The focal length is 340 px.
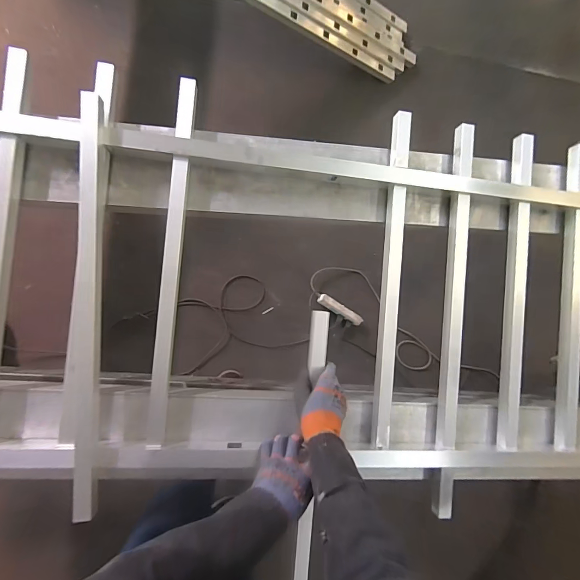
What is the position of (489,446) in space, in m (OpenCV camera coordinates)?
(0.409, 0.321, 0.693)

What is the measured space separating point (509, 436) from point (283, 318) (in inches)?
29.51

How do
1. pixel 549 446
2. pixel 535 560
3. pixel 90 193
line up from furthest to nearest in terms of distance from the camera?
pixel 535 560 > pixel 549 446 > pixel 90 193

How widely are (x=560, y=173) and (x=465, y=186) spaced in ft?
0.851

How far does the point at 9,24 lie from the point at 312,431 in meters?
1.619

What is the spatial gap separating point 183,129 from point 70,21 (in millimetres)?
1062

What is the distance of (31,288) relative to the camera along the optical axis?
3.698 ft

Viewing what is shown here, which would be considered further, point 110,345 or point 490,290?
point 110,345

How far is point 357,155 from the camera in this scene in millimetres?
671

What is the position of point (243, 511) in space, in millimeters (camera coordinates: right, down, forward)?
(-62, 300, 458)

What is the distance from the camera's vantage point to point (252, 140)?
2.092 feet

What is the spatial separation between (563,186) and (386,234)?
0.417 meters

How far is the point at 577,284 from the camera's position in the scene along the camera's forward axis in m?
0.685

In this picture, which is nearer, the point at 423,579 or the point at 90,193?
the point at 90,193

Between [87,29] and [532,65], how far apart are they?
1.923m

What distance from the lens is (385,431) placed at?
24.53 inches

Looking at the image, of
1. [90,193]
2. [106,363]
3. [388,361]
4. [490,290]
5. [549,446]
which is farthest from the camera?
[106,363]

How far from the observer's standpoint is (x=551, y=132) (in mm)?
1430

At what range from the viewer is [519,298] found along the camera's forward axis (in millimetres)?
667

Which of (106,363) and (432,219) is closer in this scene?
(432,219)

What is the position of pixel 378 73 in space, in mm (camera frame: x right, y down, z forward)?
(342, -836, 1303)

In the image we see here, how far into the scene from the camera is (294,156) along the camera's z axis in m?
0.636

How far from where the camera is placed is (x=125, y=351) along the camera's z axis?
1.130 meters
